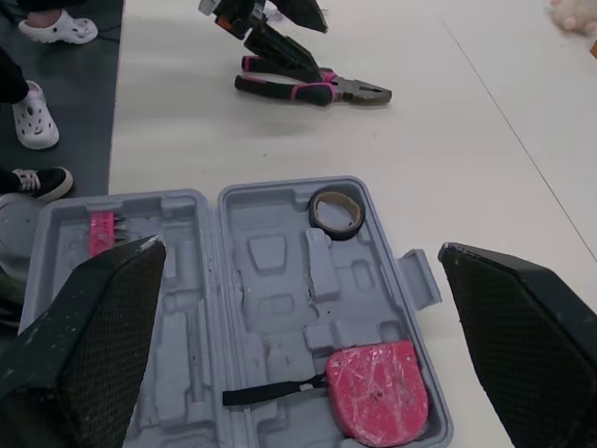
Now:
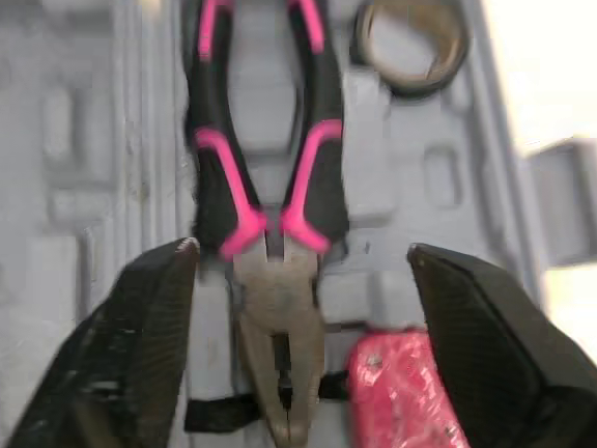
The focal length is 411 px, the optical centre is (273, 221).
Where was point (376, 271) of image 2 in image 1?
[334, 321]
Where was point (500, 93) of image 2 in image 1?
[382, 233]
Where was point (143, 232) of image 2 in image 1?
[218, 308]
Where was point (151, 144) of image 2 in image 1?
[218, 268]
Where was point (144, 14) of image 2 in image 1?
[211, 208]
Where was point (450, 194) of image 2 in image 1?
[366, 282]
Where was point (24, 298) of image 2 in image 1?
[161, 344]
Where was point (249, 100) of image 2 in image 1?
[262, 245]
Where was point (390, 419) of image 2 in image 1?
[348, 389]
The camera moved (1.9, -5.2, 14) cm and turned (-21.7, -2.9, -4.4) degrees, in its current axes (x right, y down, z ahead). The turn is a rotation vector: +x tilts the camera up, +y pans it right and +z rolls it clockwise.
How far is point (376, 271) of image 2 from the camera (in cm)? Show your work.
Same point in image 1: (334, 321)
Lens distortion: small
With the camera's turn undone = (334, 321) rotated by (21.7, 2.9, 4.4) degrees = (352, 168)
Disparity in y = 168 - 271 = -103 px
Pixels from centre = 168 - 221 = -53 px
Depth = (focal length · move down - pixels from centre · move ahead) / disparity = (411 · (-5.2) - (-53) · 14) / (-103) = (-2137.2 - (-742)) / (-103) = -1395.2 / (-103) = 13.5 cm
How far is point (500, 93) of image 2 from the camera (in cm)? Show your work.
Same point in image 1: (382, 233)
Lens distortion: small
With the camera's turn undone = (382, 233) rotated by (21.7, 2.9, 4.4) degrees = (417, 80)
Disparity in x = 417 - 500 = -83 px
Pixels from centre = 417 - 273 = 144 px
Depth = (focal length · move right - pixels from centre · move ahead) / disparity = (411 · 1.9 - 144 · 14) / (-83) = (780.9 - 2016) / (-83) = -1235.1 / (-83) = 14.9 cm
